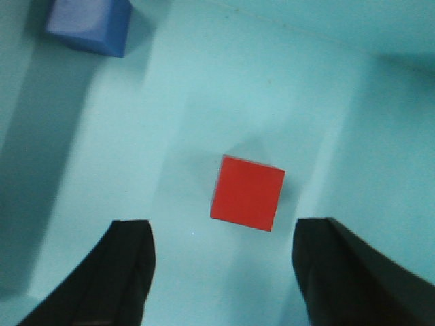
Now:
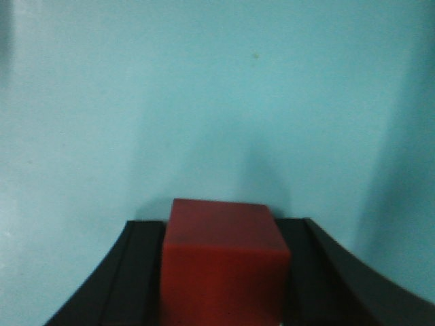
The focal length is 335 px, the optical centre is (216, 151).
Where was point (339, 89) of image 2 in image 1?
[309, 103]
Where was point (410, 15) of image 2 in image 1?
[351, 65]
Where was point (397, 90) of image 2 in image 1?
[343, 106]
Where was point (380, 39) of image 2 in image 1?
[334, 77]
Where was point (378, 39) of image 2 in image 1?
[333, 77]
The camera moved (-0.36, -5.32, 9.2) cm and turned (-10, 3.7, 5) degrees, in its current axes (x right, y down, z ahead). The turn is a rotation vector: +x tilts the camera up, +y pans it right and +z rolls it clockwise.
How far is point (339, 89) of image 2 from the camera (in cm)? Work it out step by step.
Match in image 1: (309, 103)
Lens distortion: small
Without the rotation = (309, 103) rotated by (10, -3.7, -5) degrees = (282, 35)
Shift in x = 282 - 339 = -57 px
Pixels from centre = 282 - 216 = 66 px
Depth = (focal length * move right - pixels from centre * move ahead) / shift = (335 * (-0.36) - 66 * 9.2) / (-57) = (-120.6 - 607.2) / (-57) = -727.8 / (-57) = 12.8 cm
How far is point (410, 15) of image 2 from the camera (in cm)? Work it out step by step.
Match in image 1: (351, 65)
Lens distortion: small
Without the rotation = (351, 65) rotated by (10, -3.7, -5) degrees = (323, -9)
Shift in x = 323 - 410 = -87 px
Pixels from centre = 323 - 216 = 107 px
Depth = (focal length * move right - pixels from centre * move ahead) / shift = (335 * (-0.36) - 107 * 9.2) / (-87) = (-120.6 - 984.4) / (-87) = -1105 / (-87) = 12.7 cm
